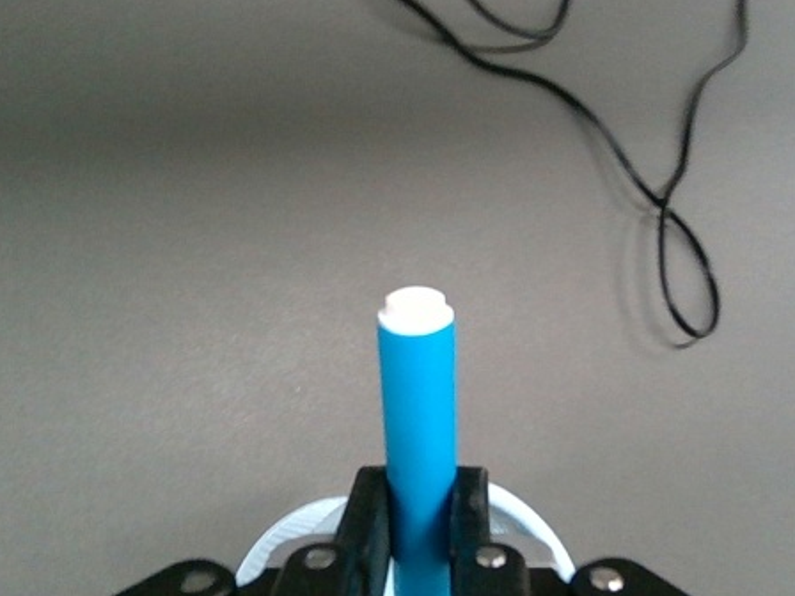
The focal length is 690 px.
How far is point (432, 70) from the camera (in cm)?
34.0
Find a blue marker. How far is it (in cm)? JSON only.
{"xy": [417, 318], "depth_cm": 12.9}
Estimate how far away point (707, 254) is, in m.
0.37
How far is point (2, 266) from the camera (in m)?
0.24
